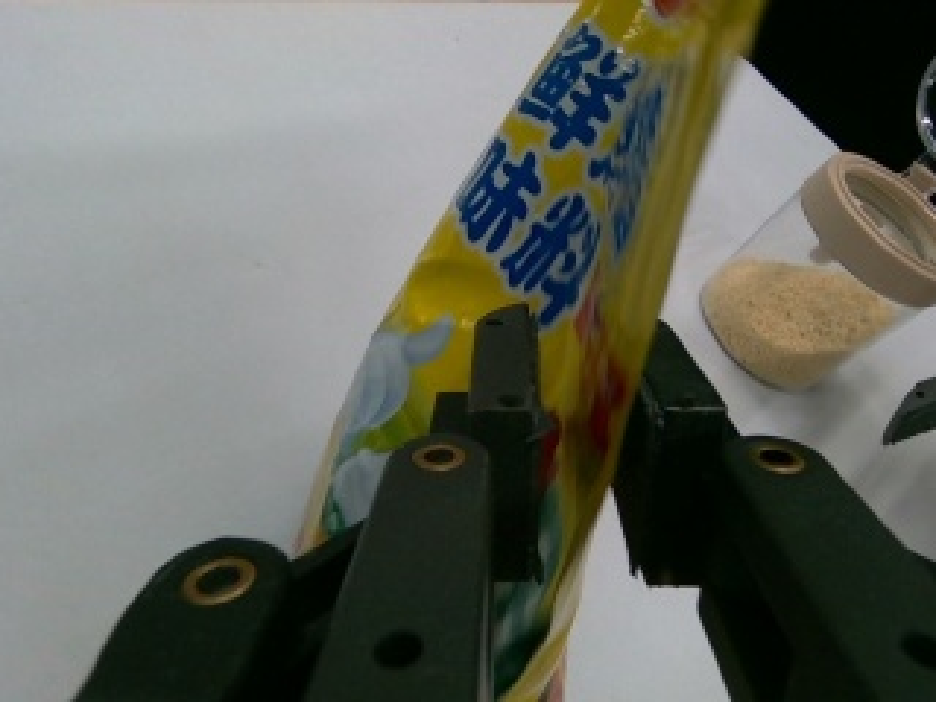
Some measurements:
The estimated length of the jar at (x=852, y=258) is 117 mm.
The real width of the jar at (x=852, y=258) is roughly 73 mm.
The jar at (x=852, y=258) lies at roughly 266 mm from the camera.
